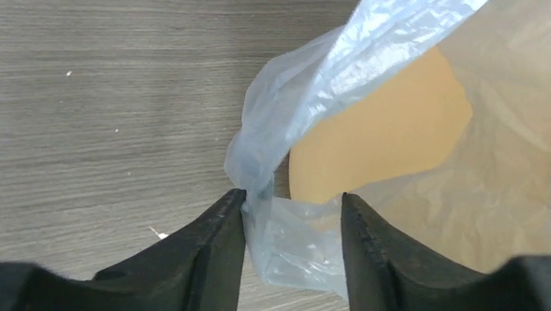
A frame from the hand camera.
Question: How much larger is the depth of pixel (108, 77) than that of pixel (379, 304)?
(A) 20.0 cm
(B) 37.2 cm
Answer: A

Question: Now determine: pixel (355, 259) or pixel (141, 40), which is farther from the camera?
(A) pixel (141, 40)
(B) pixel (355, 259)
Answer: A

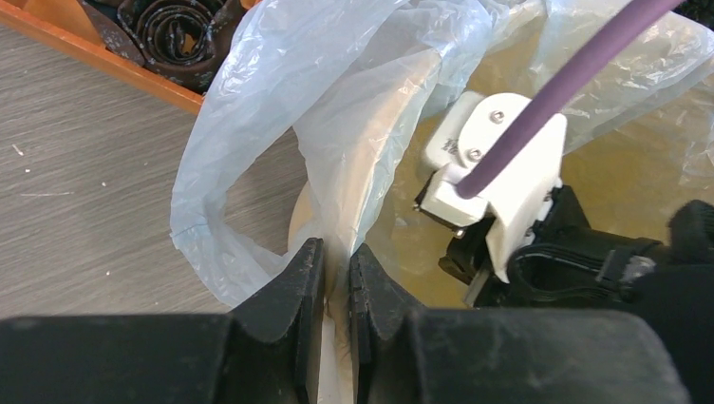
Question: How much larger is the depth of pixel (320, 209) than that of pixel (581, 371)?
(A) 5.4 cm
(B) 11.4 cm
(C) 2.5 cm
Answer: B

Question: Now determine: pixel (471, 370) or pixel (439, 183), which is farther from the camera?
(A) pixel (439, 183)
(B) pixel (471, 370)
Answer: A

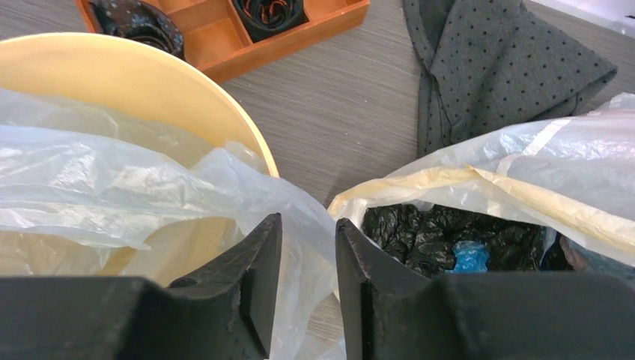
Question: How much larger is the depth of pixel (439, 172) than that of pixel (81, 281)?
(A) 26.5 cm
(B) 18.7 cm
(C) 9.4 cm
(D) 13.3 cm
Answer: A

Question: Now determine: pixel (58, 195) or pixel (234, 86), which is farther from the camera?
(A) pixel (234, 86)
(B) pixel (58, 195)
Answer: A

